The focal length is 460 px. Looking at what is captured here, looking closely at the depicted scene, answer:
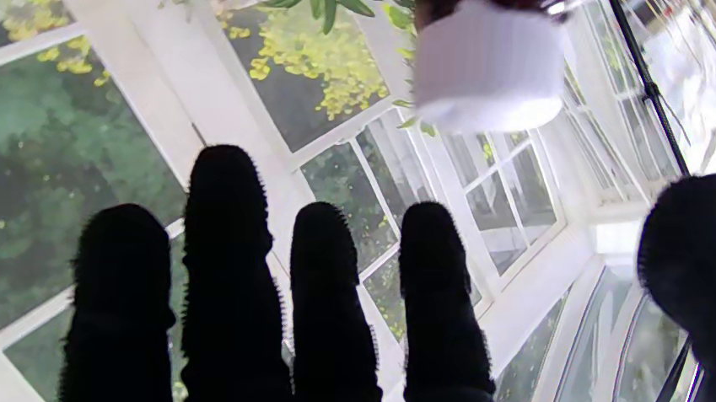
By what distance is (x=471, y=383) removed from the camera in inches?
4.24

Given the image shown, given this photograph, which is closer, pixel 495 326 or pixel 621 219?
pixel 495 326

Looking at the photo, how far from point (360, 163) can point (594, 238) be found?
0.614 meters

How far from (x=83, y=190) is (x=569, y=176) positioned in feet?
2.808

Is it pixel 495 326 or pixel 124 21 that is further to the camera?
pixel 495 326

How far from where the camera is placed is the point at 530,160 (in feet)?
2.850

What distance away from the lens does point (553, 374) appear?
864mm

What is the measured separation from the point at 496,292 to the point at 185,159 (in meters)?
0.545

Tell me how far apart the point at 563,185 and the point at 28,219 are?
0.878m

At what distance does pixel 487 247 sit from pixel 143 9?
60.0 centimetres

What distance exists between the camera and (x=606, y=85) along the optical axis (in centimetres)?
109.4

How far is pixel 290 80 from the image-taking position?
0.559 meters

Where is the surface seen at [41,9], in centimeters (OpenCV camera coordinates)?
(-29.1, -17.7, 40.5)

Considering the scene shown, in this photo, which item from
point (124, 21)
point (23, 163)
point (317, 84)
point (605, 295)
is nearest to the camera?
point (23, 163)

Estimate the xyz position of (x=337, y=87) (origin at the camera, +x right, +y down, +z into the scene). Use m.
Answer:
(-0.027, -0.147, 0.605)

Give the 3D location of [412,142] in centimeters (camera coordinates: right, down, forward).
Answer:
(7.8, -8.5, 68.6)

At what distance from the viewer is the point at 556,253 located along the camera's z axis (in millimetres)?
898

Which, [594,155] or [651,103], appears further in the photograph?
[651,103]

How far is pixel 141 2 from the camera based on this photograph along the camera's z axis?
45.9cm

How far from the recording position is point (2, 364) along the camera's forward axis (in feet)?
1.167

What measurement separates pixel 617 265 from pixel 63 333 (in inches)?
40.93

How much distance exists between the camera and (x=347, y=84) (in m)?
0.616

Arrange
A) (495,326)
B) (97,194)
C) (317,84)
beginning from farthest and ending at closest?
(495,326), (317,84), (97,194)
